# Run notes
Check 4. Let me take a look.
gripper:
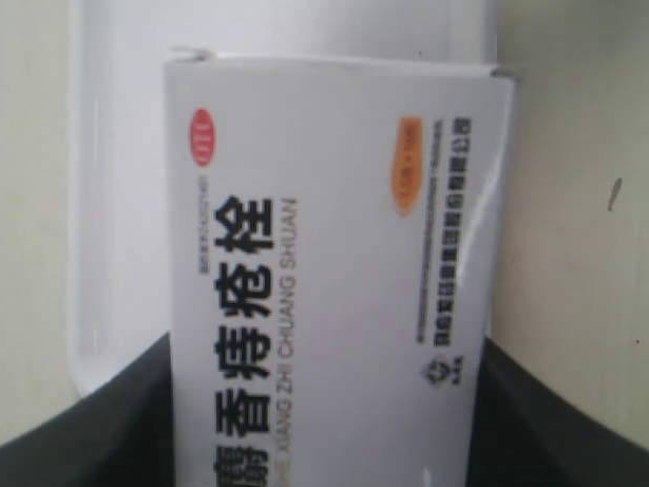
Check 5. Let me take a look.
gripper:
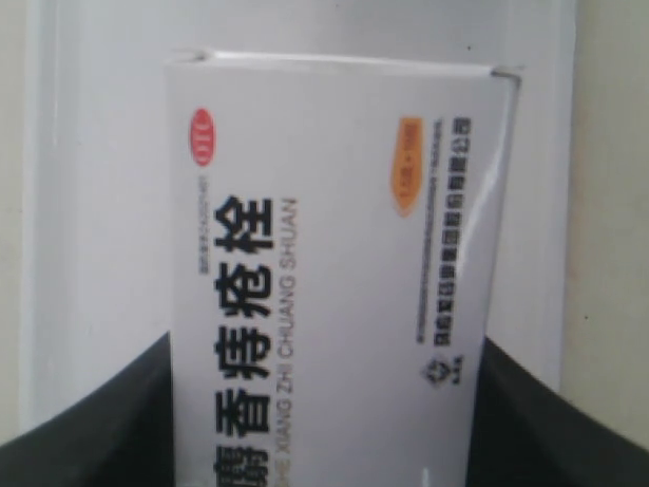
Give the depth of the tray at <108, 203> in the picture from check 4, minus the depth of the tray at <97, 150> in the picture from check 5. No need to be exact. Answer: 52 millimeters
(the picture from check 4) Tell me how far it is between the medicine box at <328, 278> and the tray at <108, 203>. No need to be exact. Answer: roughly 203 millimeters
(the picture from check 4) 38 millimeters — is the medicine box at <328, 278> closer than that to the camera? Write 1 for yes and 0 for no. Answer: 0
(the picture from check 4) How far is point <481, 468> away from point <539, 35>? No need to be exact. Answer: roughly 180 millimeters
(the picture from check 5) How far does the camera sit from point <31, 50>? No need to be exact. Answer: roughly 208 millimeters
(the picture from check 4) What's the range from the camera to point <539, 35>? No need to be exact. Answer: roughly 211 millimeters
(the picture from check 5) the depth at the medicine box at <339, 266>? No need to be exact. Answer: roughly 84 millimeters
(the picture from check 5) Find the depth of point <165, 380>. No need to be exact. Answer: roughly 89 millimeters
